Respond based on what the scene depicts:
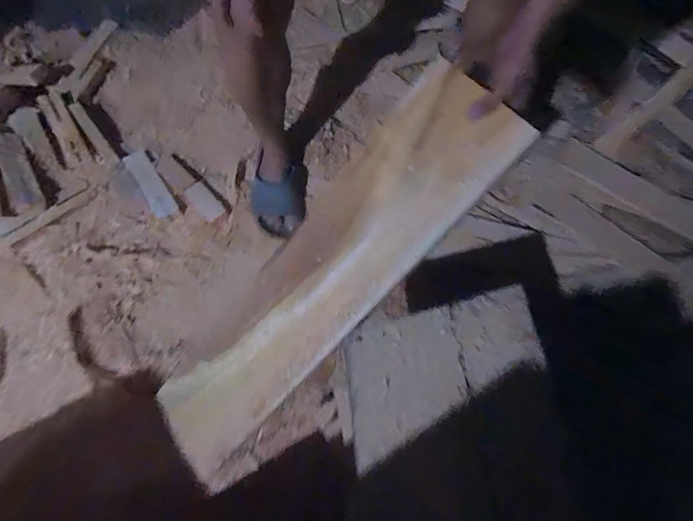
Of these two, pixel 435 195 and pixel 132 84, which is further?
pixel 132 84

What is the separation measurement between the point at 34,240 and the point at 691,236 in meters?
1.404

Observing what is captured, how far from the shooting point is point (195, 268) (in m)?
0.857

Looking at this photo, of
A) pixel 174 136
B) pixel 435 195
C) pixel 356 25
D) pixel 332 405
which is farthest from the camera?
pixel 356 25

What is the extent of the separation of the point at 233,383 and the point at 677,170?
107.1cm

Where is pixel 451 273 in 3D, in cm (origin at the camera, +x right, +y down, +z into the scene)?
(22.4, 2.7, 83.2)

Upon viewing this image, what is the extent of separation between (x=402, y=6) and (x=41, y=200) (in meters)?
1.227

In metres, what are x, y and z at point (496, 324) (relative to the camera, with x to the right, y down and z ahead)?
(0.204, 0.086, 0.529)

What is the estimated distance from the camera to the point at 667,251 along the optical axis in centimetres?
82.7

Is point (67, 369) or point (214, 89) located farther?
point (214, 89)

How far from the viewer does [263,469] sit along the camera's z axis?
71.5 centimetres

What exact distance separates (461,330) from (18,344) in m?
0.894

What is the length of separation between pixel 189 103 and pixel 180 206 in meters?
0.303

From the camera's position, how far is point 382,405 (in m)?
0.498

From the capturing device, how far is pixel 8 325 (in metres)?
0.818

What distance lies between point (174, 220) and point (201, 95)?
13.95 inches

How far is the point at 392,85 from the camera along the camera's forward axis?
103.7 centimetres

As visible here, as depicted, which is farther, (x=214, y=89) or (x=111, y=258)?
(x=214, y=89)

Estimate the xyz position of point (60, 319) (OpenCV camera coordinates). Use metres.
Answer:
(-0.581, 0.120, 0.789)

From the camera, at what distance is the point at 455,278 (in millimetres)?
827

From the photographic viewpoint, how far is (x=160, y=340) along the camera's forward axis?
79.7 centimetres

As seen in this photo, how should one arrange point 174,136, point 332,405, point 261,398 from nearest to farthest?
point 261,398 < point 332,405 < point 174,136

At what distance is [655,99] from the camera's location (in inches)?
34.99
